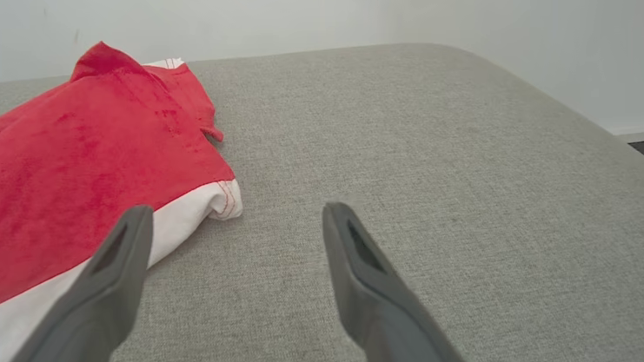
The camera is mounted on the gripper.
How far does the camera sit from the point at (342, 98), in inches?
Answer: Looks like 14 inches.
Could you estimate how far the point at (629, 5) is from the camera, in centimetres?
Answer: Maybe 75 centimetres.
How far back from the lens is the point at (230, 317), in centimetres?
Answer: 19 centimetres.
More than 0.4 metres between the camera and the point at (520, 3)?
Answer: yes
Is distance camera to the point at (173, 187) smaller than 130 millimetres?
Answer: no
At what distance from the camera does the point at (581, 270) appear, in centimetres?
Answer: Looks like 23 centimetres.
